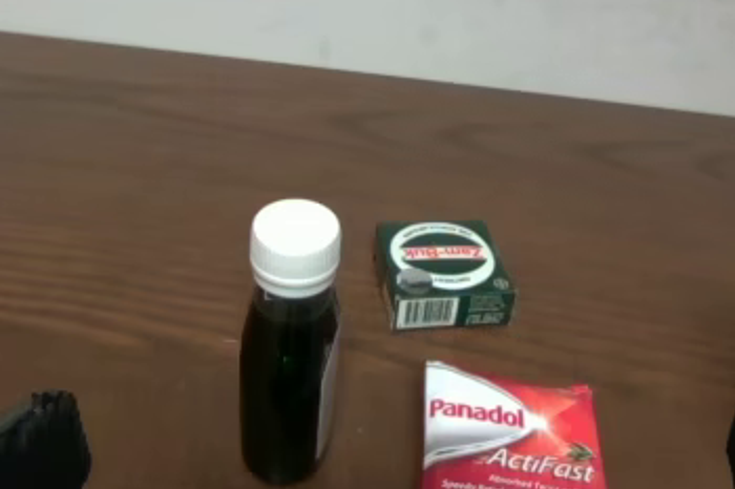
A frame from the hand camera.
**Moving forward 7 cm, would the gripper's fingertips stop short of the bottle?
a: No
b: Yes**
b

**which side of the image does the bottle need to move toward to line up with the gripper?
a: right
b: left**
a

